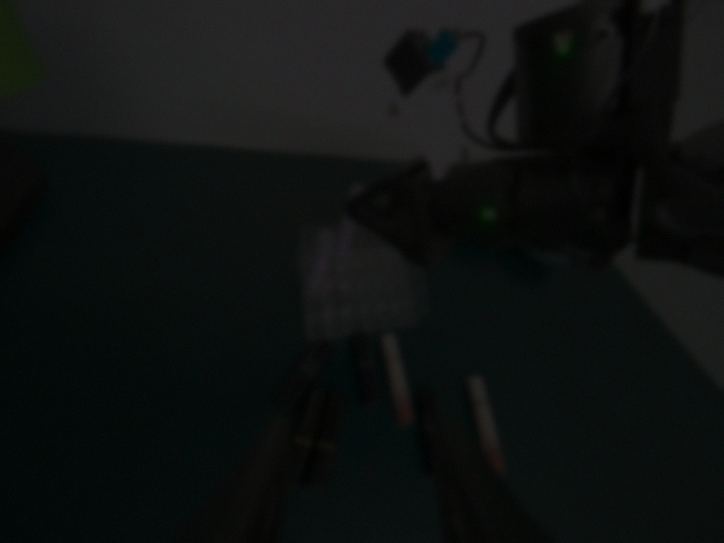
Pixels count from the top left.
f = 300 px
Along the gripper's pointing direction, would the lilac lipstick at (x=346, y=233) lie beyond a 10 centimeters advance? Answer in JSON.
{"result": true}

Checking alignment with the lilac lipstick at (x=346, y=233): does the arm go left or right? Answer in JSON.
{"result": "left"}

